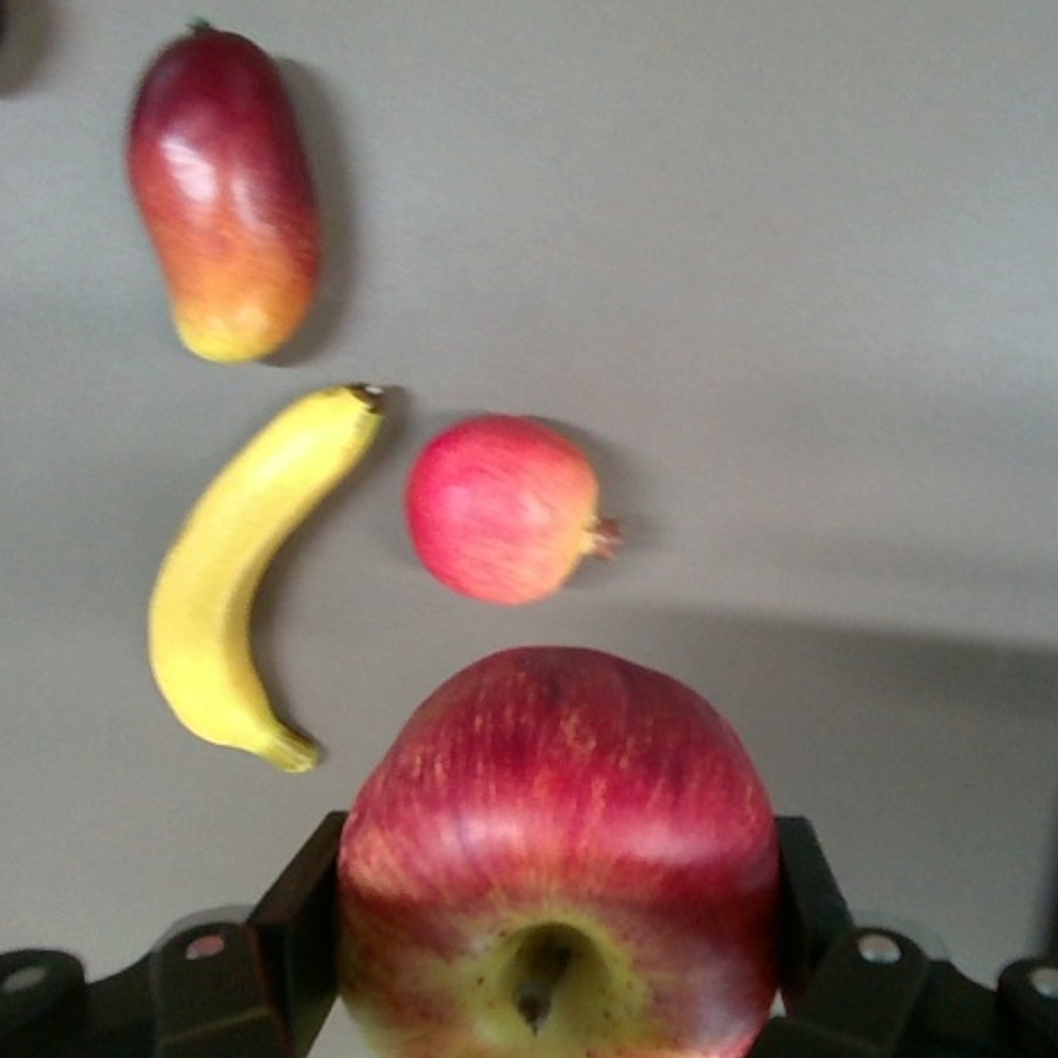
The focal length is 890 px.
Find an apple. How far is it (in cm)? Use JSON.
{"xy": [556, 871], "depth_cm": 11.9}
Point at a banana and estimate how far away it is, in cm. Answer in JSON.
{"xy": [318, 437], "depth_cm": 36.6}
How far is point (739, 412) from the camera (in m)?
0.390
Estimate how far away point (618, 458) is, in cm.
39.7
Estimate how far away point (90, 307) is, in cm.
39.0
